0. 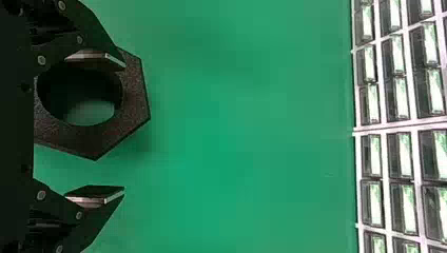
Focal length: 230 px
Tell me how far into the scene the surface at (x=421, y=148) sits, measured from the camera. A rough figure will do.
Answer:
That's 332 mm.
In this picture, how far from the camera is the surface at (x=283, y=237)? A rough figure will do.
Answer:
339 mm or so.
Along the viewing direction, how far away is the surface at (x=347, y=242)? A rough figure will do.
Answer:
Somewhere near 383 mm.
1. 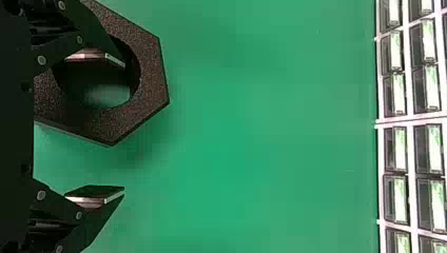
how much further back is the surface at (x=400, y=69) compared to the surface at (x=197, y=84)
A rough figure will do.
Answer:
Looks like 74 mm.
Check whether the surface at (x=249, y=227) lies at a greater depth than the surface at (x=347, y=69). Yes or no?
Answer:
no
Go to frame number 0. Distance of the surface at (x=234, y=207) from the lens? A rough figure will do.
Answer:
Around 319 mm.
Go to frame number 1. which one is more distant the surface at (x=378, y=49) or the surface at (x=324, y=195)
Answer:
The surface at (x=378, y=49) is the farther one.
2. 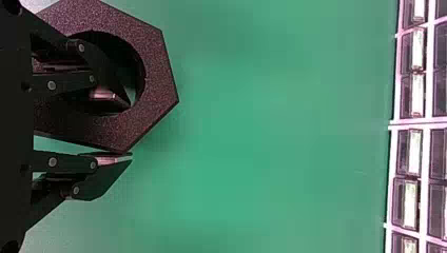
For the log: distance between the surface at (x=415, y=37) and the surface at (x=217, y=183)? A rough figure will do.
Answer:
It comes to 401 mm.
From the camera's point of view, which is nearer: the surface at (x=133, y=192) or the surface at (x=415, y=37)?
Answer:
The surface at (x=133, y=192) sits closer.
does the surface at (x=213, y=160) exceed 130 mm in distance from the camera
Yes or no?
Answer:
yes
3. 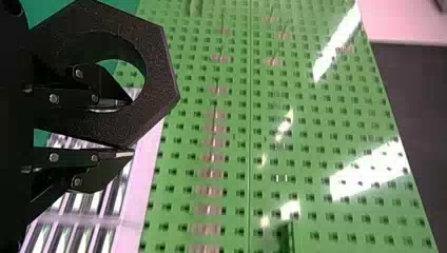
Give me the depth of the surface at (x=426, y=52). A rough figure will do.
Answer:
It's 2189 mm away.
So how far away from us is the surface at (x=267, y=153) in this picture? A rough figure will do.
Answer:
Somewhere near 698 mm.
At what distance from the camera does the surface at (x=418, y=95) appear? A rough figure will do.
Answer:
I'd say 1946 mm.
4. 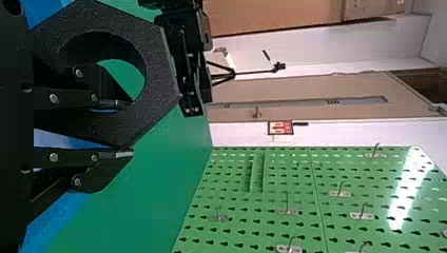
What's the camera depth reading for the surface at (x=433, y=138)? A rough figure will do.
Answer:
Depth: 1264 mm.
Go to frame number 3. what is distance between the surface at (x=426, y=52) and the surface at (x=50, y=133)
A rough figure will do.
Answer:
Best guess: 2994 mm.
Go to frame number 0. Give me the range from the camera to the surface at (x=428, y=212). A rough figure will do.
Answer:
Its depth is about 314 mm.
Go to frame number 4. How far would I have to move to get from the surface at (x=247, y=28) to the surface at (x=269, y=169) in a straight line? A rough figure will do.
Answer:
Around 2186 mm, point to point.
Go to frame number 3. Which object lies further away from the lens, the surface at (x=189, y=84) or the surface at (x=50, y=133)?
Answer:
The surface at (x=189, y=84) sits farther back.
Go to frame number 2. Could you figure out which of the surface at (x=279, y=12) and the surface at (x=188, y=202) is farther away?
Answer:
I think the surface at (x=279, y=12).
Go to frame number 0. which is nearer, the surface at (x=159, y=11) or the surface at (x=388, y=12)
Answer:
That's the surface at (x=159, y=11).
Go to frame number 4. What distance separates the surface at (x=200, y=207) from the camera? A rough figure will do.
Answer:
Estimated at 911 mm.
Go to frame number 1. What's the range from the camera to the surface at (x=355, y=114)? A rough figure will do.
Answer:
Close to 390 mm.
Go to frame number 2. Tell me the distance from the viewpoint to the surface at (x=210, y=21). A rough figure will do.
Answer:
298 mm.
